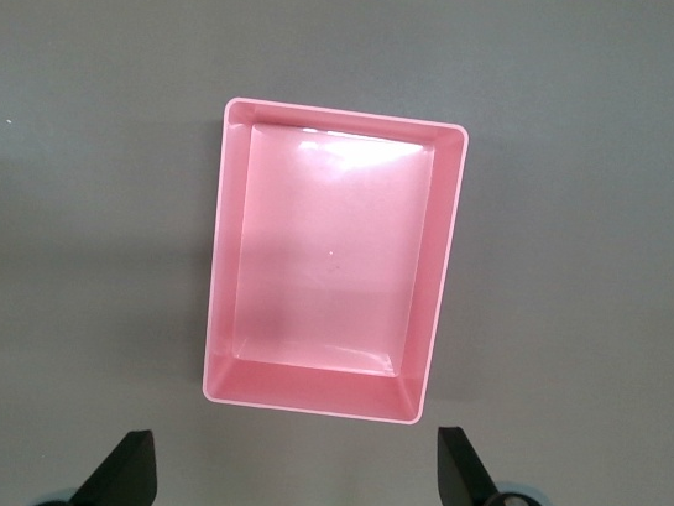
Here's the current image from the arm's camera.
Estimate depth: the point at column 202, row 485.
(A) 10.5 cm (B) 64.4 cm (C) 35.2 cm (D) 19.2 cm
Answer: B
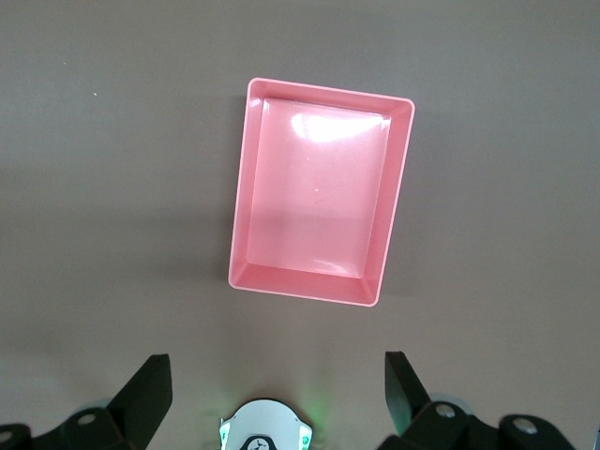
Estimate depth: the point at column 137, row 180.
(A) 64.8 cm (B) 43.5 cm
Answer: A
